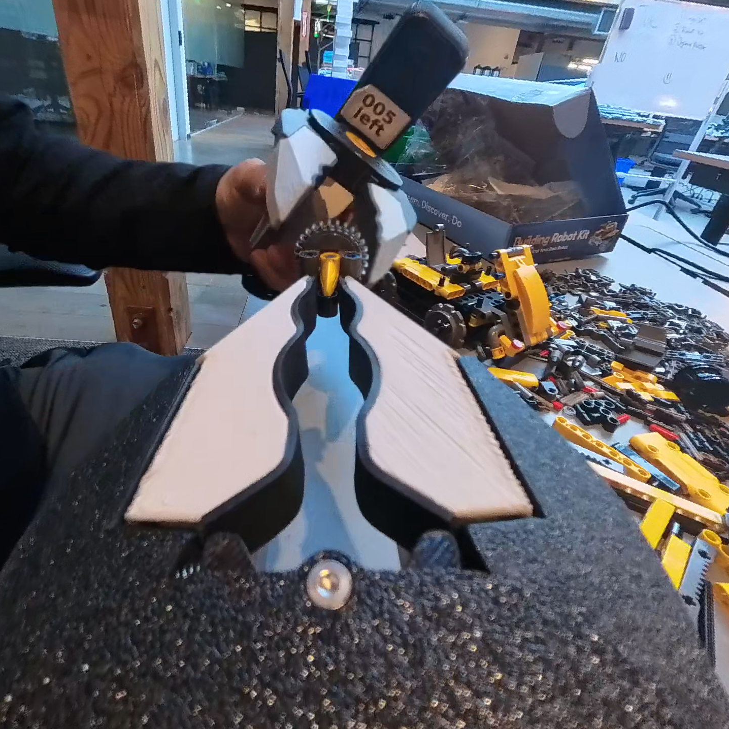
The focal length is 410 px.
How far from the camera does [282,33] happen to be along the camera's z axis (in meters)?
4.408

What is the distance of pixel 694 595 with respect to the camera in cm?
20.2

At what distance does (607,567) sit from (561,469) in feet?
0.053

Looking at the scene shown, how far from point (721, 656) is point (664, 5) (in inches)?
143.14

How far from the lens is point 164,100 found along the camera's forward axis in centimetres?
96.7

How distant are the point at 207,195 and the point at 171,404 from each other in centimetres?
26.8

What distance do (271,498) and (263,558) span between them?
0.442 ft

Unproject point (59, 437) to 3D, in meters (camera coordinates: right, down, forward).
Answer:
(-0.248, 0.058, 0.319)

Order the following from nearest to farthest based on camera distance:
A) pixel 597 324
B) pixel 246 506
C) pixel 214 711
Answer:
1. pixel 214 711
2. pixel 246 506
3. pixel 597 324

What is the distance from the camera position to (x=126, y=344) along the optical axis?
443 mm

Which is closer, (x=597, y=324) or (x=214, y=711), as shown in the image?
(x=214, y=711)

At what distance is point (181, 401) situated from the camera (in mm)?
82

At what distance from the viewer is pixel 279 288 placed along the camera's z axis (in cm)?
26.4

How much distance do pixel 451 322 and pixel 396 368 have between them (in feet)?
0.762

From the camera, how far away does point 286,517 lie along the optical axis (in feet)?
0.250

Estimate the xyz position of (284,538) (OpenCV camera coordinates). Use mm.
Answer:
(-38, 79, 195)

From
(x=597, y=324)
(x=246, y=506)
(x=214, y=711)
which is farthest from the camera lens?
(x=597, y=324)

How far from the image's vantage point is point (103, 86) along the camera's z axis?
839 mm

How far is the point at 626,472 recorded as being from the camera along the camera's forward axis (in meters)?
0.261

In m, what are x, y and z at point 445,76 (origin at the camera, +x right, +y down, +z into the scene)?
(0.048, -0.172, 0.231)

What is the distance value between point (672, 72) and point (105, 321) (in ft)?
12.076
